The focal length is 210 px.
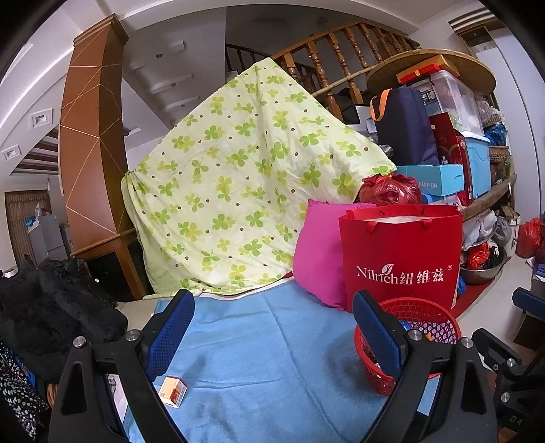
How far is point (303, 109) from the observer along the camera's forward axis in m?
1.000

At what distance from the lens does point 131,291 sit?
38.98 inches

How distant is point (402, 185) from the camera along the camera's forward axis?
591 millimetres

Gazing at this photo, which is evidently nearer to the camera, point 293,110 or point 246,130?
point 293,110

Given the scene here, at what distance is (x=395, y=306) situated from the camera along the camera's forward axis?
1.409 feet

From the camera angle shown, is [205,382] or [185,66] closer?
[205,382]

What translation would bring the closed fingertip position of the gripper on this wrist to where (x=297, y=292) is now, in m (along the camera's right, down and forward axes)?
(0.111, 0.214, 0.740)

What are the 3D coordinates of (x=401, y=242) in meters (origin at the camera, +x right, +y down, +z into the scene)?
(0.302, 0.019, 0.422)

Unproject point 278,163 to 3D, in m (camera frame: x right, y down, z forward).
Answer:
(0.034, -0.354, 1.007)

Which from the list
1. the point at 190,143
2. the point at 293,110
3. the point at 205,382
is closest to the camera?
the point at 205,382

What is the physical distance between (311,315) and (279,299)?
7.85 inches

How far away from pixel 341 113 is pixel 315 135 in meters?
0.858

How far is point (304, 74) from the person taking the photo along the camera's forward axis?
9.302 feet

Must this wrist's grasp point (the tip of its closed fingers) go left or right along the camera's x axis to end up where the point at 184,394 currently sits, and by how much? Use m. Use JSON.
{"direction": "left", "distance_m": 0.241}

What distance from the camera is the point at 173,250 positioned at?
1.052 metres

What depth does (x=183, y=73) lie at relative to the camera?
7.641ft

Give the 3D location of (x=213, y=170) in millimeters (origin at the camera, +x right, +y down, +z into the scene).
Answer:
(-349, -377, 1169)

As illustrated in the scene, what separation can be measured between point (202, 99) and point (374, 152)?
3994 millimetres

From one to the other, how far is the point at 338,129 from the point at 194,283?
1108 mm

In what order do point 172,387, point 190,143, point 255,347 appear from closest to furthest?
point 172,387
point 255,347
point 190,143

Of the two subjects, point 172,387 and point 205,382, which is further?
point 205,382

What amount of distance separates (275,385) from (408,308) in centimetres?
38.5

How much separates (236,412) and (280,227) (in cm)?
96.8

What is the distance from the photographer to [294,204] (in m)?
1.050

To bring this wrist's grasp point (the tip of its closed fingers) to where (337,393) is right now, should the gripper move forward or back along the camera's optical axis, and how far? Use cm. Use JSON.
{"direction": "forward", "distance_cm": 22.5}

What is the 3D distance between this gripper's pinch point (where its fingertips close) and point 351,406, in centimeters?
41.7

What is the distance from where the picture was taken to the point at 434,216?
0.442 metres
